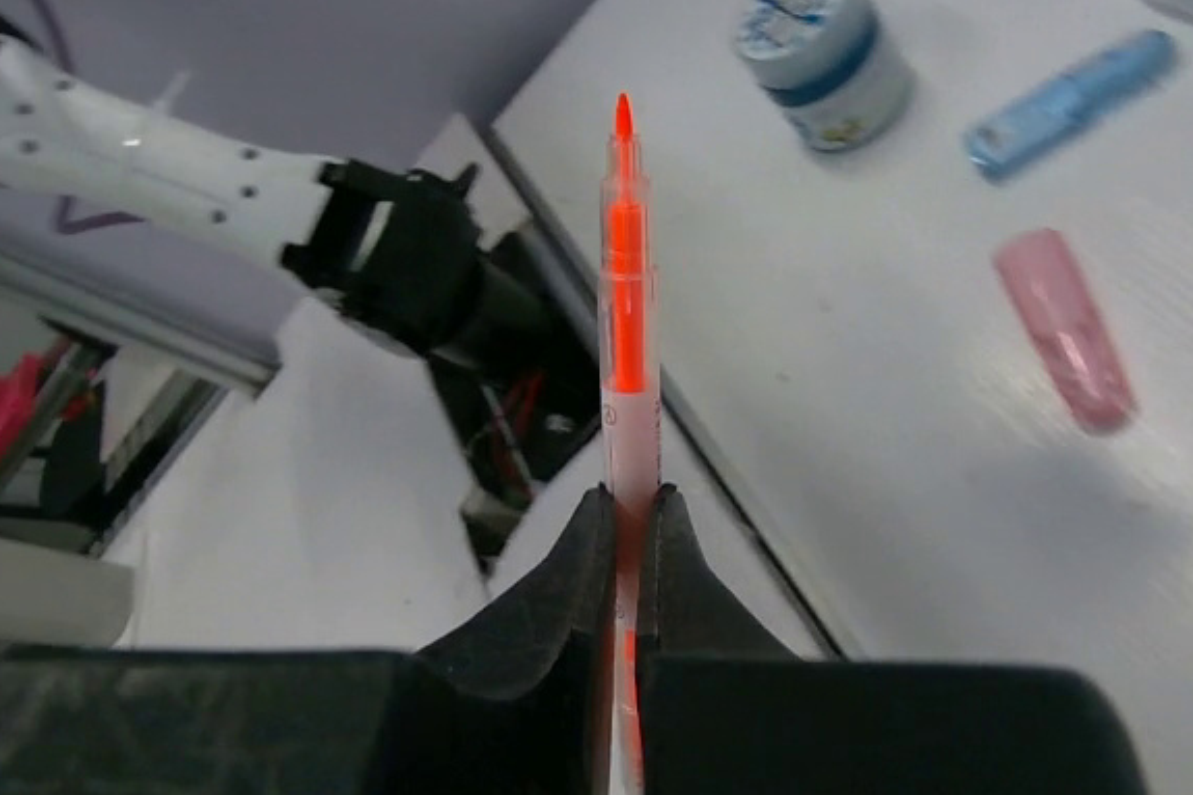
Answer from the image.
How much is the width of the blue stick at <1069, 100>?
2.5 cm.

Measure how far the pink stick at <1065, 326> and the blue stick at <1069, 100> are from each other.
10.5 cm.

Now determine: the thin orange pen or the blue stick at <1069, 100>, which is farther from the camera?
The blue stick.

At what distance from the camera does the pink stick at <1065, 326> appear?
30.2 cm.

